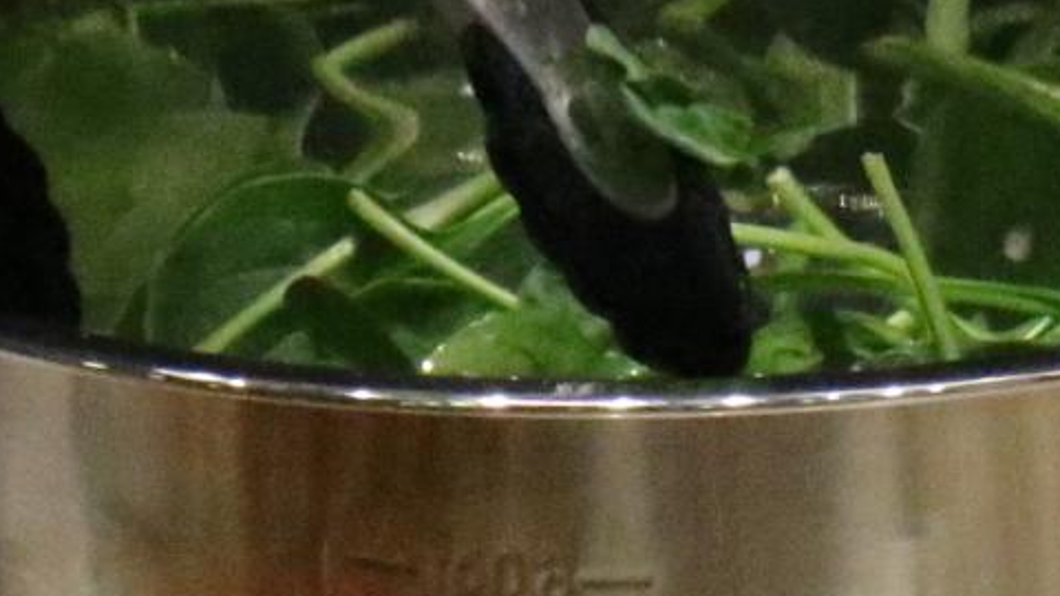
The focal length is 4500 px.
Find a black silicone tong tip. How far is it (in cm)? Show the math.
Position in the image: (617, 248)
Opposite edges: (462, 45), (745, 363)
Size in pixels = √((745 − 462)² + (363 − 45)²) = 426 px
Actual size ≈ 7.3 cm
Distance = focal length × actual size / size in pixels = 4500 × 7.3 / 426 = 77.1 cm
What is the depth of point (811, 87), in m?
0.901
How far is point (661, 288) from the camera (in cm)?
76.9
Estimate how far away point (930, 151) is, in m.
0.875
